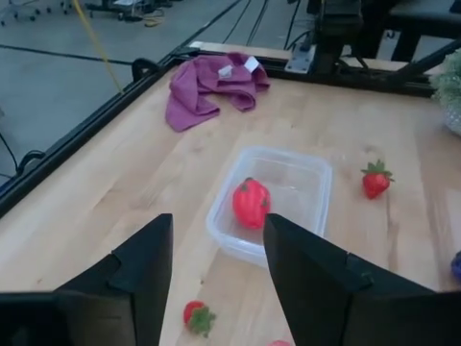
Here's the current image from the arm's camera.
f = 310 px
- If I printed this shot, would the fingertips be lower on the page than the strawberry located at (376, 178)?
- Yes.
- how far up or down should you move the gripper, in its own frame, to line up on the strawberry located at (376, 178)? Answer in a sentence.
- In the end effector's frame, the vertical correction needed to align with the strawberry located at (376, 178) is 3.5 inches down.
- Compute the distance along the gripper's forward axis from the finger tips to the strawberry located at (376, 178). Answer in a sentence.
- Along the gripper's pointing direction, the strawberry located at (376, 178) lies ahead of the fingertips by 11.5 inches.
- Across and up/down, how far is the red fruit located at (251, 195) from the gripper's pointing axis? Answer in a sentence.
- Aligning the claw with the red fruit located at (251, 195) in the gripper's frame takes 2.3 inches right and 3.7 inches down.
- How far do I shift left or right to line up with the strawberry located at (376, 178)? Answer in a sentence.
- The left-right offset of the strawberry located at (376, 178) with respect to the end effector is 9.3 inches right.
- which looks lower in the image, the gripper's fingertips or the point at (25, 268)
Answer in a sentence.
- The point at (25, 268) is lower in the image.
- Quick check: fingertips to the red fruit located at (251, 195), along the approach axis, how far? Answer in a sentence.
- Only counting the approach direction, the red fruit located at (251, 195) is forward of the fingertip plane by 9.7 inches.
